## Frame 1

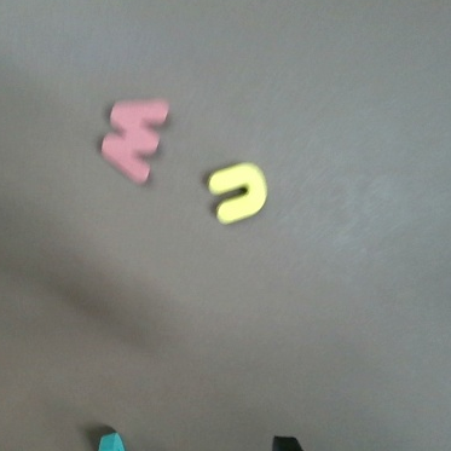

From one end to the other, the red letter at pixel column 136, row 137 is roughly 3.2cm.
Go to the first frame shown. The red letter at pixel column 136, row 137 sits 20.7cm from the camera.
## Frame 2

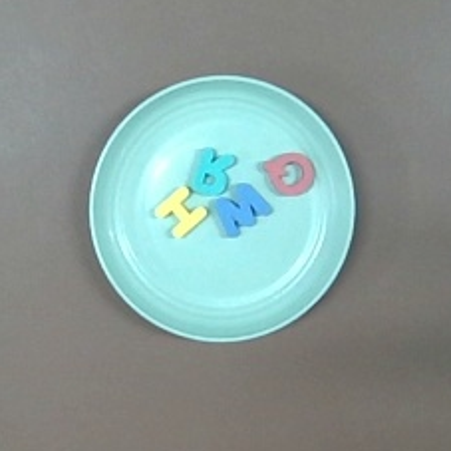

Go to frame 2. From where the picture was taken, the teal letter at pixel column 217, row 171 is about 58.8cm away.
